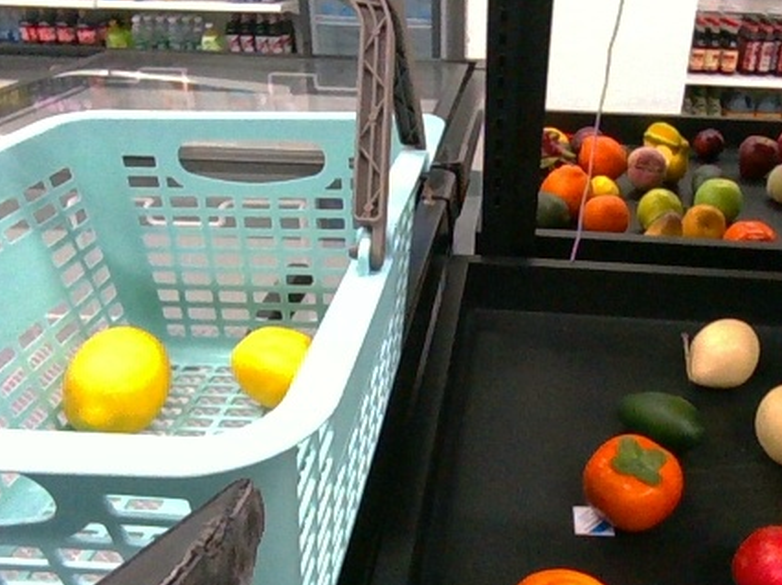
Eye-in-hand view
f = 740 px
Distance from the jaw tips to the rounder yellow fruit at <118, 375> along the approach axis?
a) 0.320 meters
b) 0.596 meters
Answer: a
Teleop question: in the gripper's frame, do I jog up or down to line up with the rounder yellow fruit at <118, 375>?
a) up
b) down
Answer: b
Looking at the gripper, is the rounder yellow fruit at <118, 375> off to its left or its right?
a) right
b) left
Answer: b
